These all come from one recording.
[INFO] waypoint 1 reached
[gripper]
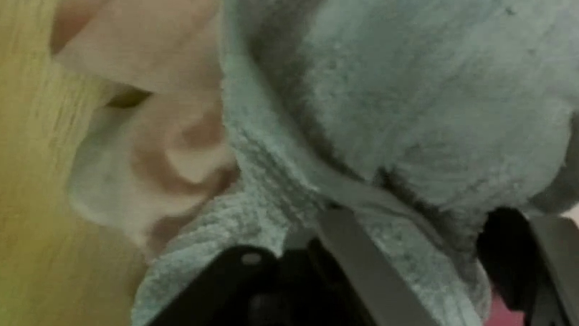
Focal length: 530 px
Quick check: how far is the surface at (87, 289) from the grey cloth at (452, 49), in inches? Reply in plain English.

roughly 7.8 inches

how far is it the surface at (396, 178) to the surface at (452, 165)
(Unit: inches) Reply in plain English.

Estimated: 0.6 inches.

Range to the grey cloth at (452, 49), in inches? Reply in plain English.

Depth: 5.5 inches.

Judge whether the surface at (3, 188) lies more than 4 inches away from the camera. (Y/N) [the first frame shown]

Y.

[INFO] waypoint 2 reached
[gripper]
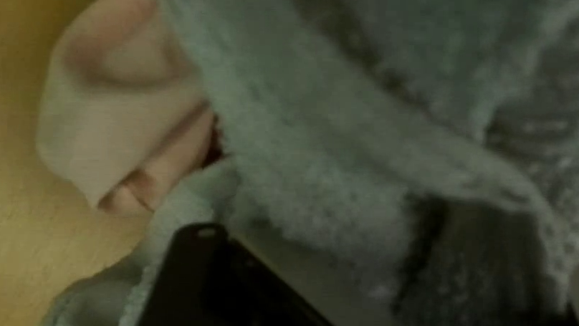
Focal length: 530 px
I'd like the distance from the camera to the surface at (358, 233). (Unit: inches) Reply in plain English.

It's 4.0 inches away.

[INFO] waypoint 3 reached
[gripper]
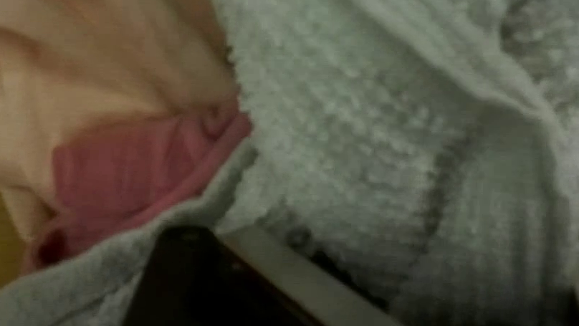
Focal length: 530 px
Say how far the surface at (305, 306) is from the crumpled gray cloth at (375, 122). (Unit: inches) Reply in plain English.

Approximately 1.5 inches.

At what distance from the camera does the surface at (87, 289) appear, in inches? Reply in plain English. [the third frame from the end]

I'd estimate 9.9 inches.

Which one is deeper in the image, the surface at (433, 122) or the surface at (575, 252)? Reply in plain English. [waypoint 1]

It's the surface at (433, 122).

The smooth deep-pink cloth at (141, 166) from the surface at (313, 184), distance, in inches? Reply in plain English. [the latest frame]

Straight line: 2.3 inches.

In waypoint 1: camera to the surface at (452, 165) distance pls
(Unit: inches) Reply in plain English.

It's roughly 5.7 inches from the lens.

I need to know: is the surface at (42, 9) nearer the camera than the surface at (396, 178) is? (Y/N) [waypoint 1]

N.

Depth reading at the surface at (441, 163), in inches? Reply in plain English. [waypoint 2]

The depth is 3.5 inches.

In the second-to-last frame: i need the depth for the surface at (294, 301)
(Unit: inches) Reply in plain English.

It's roughly 3.9 inches from the lens.

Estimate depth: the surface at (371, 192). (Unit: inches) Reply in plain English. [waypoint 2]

It's 3.8 inches away.

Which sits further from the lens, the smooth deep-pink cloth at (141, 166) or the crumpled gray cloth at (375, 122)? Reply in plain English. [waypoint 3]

the smooth deep-pink cloth

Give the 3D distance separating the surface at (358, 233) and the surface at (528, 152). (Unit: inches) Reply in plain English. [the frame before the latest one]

Close to 1.4 inches.

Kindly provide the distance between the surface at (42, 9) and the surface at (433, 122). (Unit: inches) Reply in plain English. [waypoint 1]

Roughly 5.9 inches.

